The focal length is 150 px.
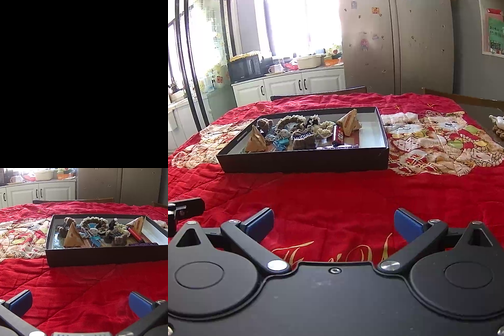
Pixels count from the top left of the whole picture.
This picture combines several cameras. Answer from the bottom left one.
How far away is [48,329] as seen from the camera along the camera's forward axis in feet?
0.602

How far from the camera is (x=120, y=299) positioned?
0.766 ft

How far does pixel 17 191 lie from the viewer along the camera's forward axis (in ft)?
5.643

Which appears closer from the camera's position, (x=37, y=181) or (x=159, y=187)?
(x=159, y=187)

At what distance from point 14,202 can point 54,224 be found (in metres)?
1.661

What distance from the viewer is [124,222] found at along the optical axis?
495 millimetres

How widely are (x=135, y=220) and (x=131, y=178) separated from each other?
48.65 inches

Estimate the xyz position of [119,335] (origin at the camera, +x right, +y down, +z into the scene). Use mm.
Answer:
(16, 38, 60)

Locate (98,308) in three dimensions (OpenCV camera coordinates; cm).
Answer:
(2.2, 8.4, 21.9)

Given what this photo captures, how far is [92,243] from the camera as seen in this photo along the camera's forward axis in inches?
14.65

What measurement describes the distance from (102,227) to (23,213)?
369mm

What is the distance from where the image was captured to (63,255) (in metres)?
0.294

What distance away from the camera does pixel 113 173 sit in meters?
1.382

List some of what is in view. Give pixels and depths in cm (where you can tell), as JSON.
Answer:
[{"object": "shallow black box", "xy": [113, 256], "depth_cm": 30.7}, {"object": "purple bar", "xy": [143, 244]}]

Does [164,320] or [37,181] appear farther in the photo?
[37,181]

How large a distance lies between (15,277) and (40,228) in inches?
9.08

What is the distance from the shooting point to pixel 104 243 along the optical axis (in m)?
0.388

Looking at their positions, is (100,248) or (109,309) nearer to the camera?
(109,309)
